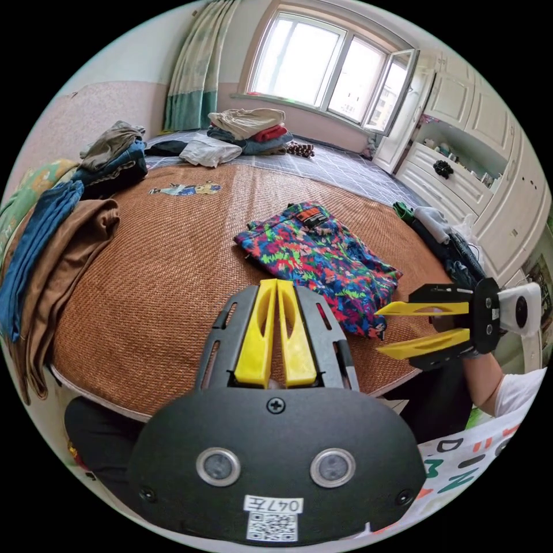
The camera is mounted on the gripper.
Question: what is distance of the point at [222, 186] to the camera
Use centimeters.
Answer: 54.3 centimeters.

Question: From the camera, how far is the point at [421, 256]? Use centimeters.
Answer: 67.5 centimeters.

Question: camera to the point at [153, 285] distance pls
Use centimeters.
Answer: 25.2 centimeters.

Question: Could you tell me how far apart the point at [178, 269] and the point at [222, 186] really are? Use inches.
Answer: 16.6 inches.

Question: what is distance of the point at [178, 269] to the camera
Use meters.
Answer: 0.293 meters.

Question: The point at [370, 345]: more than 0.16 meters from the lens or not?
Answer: Yes.

